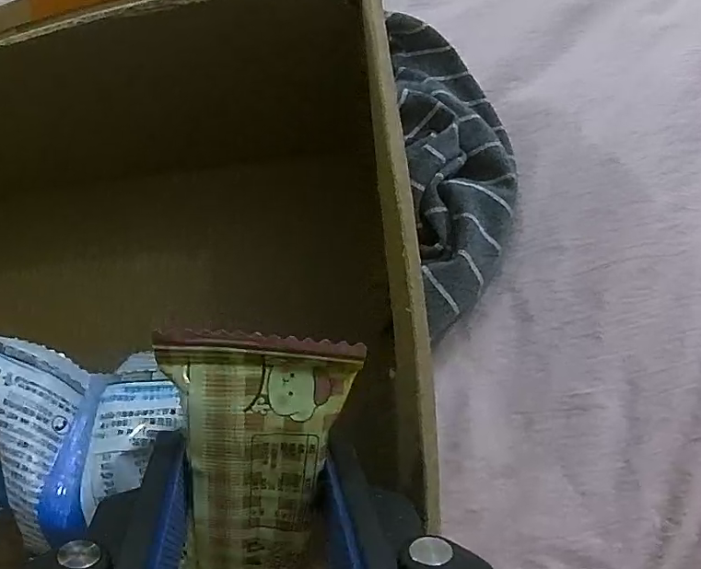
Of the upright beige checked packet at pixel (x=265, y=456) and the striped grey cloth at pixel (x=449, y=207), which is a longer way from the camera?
The striped grey cloth.
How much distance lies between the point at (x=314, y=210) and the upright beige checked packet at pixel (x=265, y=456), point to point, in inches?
5 in.
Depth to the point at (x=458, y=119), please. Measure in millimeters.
245 mm.
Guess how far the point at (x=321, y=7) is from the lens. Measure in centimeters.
15 cm.
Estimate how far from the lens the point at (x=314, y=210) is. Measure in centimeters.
23 cm.
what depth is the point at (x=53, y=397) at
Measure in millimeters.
162 mm.
